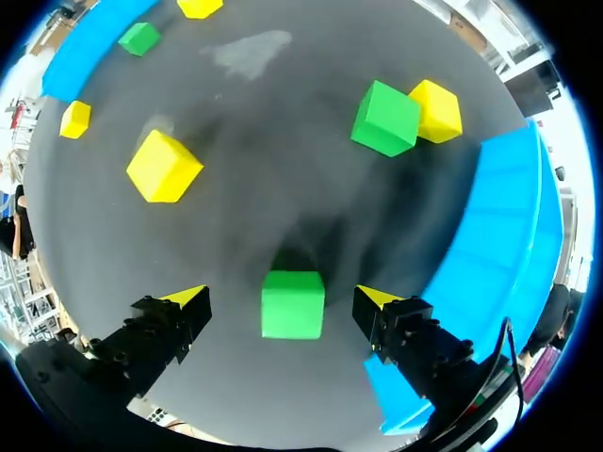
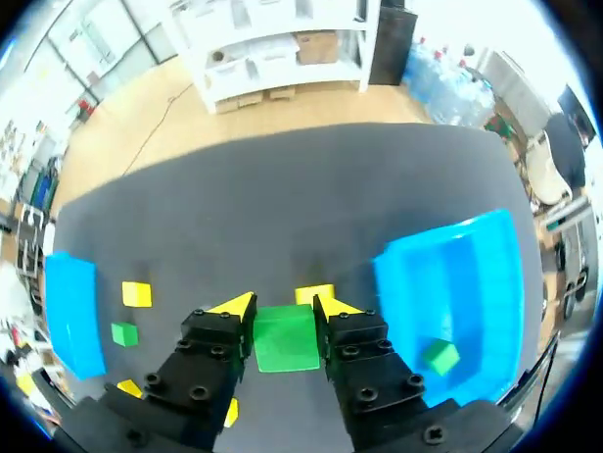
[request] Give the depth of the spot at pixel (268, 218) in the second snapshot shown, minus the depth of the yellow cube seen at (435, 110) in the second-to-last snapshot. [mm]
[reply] 156 mm
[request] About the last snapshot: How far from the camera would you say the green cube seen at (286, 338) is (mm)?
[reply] ~94 mm
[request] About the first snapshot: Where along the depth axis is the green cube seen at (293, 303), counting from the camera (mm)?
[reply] ~85 mm
